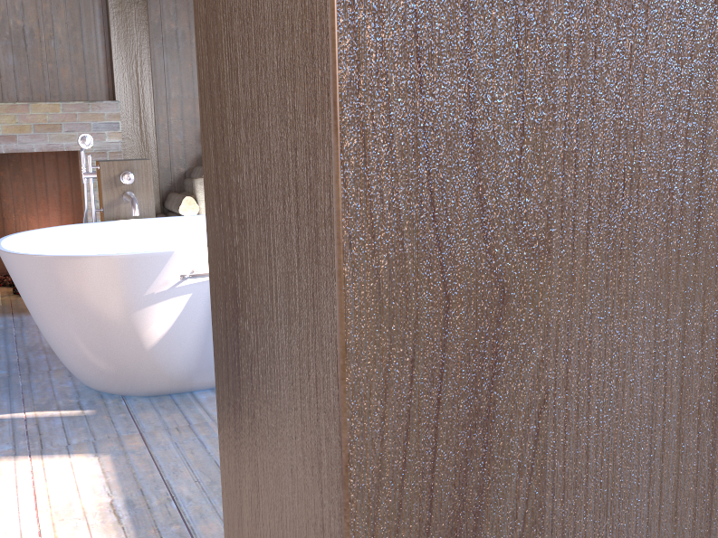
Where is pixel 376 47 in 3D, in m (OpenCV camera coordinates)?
(0.01, -0.09, 0.34)

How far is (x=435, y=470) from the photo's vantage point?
1.27 feet

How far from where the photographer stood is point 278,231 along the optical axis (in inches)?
16.7

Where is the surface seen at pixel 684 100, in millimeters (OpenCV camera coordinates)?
(164, -85, 414)

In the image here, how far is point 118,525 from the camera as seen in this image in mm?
2265

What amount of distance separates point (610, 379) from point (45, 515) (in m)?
2.28

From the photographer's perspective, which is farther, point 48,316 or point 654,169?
point 48,316

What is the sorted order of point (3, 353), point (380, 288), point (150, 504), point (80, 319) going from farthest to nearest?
point (3, 353), point (80, 319), point (150, 504), point (380, 288)

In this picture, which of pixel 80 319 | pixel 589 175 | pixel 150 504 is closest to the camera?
pixel 589 175

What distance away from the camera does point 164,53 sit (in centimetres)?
556

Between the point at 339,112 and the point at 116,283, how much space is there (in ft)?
9.33

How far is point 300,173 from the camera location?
38 cm

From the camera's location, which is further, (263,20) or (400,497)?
(263,20)

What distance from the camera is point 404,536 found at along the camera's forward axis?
1.27 feet

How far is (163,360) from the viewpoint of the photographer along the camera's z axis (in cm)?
322

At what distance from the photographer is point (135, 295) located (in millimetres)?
3067

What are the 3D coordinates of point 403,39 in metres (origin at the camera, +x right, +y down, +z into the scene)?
(0.02, -0.10, 0.35)

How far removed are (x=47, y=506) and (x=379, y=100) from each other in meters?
2.38

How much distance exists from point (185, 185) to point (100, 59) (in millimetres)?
1020

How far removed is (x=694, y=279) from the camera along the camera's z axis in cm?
44

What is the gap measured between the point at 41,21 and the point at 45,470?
3.60m

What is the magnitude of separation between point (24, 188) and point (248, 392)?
6485 mm

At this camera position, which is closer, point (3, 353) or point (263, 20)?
point (263, 20)
